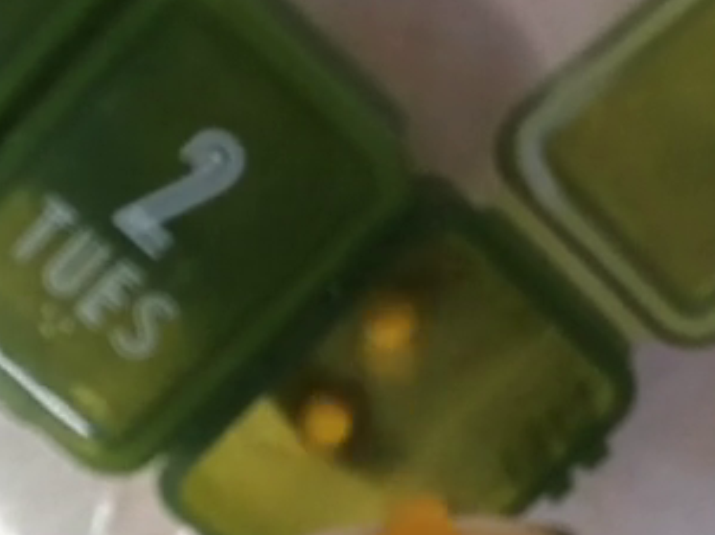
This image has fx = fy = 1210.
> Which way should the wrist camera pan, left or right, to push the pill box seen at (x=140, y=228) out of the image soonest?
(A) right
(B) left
A
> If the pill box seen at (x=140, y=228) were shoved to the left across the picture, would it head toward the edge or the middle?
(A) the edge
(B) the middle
A
